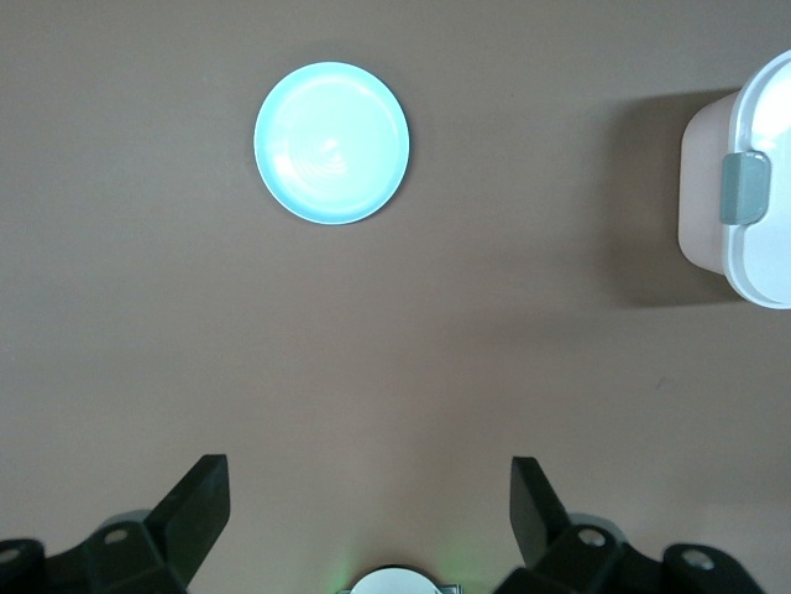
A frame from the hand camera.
Query: Determine if the empty blue plate at (x=331, y=142) sits right or left of the white box at (x=757, y=248) in the picture.
(1) right
(2) left
Result: 2
Query: Picture-wise, does getting the empty blue plate at (x=331, y=142) to the white box at (x=757, y=248) require moving it down or up?
(1) down
(2) up
Result: 1
Query: Is the empty blue plate at (x=331, y=142) narrow enough to fit between fingers that open to 90 millimeters?
(1) No
(2) Yes
Result: 1
